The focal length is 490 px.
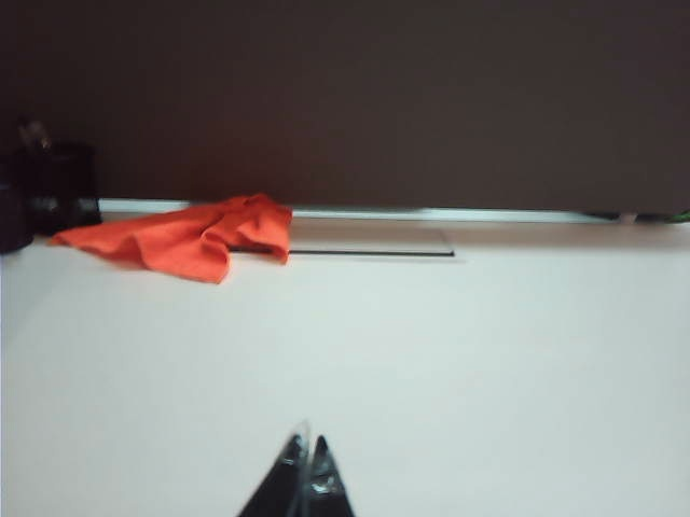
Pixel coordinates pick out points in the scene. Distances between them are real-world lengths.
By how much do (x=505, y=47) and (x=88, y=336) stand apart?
583mm

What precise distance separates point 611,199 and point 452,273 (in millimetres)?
342

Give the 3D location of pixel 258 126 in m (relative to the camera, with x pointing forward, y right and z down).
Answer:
(0.652, -0.128, -0.177)

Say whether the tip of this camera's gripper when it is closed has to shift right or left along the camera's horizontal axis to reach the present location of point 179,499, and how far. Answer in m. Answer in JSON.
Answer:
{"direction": "left", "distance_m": 0.092}

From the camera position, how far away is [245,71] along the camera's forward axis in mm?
618

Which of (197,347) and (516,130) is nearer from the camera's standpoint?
(197,347)

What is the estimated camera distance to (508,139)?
0.69 m

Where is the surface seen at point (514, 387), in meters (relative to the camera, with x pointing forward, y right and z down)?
(0.395, 0.129, 0.103)

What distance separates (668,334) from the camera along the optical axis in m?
0.48

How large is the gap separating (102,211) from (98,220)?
0.04 m

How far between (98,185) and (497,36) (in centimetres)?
56.4

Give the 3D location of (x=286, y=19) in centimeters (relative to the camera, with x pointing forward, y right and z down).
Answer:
(59.6, -8.2, -29.1)

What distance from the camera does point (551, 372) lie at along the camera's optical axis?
16.40 inches

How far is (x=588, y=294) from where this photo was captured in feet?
1.81

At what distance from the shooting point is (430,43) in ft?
2.05

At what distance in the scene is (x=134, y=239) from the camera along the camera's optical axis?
54.2 centimetres

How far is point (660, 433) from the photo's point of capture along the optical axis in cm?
35.5

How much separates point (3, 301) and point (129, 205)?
9.74 inches

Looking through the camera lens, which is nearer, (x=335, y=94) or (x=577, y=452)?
(x=577, y=452)

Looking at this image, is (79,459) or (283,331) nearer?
(79,459)

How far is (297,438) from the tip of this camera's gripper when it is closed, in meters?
0.25

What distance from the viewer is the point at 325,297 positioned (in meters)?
0.51

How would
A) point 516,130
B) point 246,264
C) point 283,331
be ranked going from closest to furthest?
point 283,331, point 246,264, point 516,130

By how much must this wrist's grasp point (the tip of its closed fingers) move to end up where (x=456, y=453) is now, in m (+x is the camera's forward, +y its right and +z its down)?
(0.232, 0.077, 0.092)

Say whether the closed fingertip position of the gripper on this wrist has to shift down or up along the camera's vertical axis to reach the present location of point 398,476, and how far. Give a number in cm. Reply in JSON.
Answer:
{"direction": "down", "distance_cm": 9.8}

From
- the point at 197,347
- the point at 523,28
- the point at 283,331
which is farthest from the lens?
the point at 523,28

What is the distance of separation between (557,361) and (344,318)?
0.20 metres
